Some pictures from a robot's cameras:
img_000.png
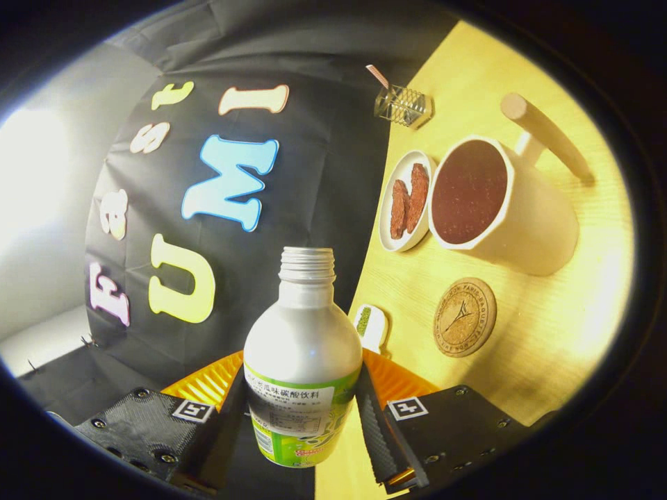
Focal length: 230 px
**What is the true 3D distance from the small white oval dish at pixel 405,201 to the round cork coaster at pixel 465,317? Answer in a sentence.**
The vector from the small white oval dish at pixel 405,201 to the round cork coaster at pixel 465,317 has a length of 0.266 m.

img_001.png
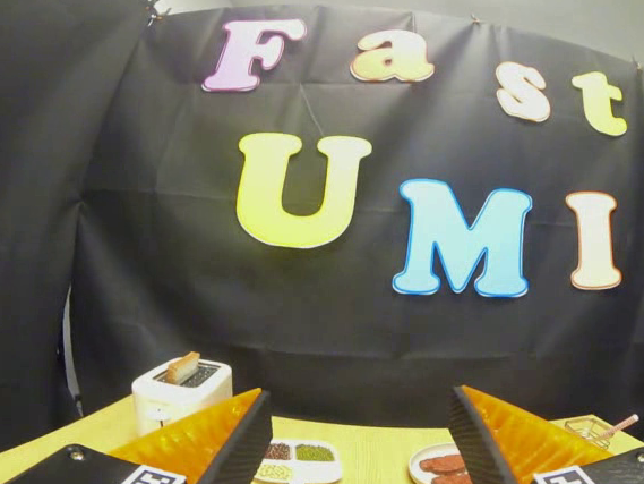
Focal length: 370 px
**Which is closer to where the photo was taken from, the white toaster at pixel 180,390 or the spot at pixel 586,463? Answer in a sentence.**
Of the spot at pixel 586,463 and the white toaster at pixel 180,390, the one nearer the lens is the spot at pixel 586,463.

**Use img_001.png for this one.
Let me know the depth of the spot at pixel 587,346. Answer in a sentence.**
The spot at pixel 587,346 has a depth from the camera of 0.724 m.

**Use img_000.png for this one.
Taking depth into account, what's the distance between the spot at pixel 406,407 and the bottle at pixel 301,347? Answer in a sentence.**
A straight line from the spot at pixel 406,407 to the bottle at pixel 301,347 would be 0.054 m long.

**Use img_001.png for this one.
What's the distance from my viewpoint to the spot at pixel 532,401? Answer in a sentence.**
The camera's distance to the spot at pixel 532,401 comes out to 0.709 m.

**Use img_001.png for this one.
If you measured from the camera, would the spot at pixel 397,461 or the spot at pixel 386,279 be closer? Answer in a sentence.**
Between the spot at pixel 397,461 and the spot at pixel 386,279, the lens is nearest to the spot at pixel 397,461.

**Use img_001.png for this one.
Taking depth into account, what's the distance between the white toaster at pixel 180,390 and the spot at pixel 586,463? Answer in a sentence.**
As the crow flies, the white toaster at pixel 180,390 to the spot at pixel 586,463 is 0.532 m.

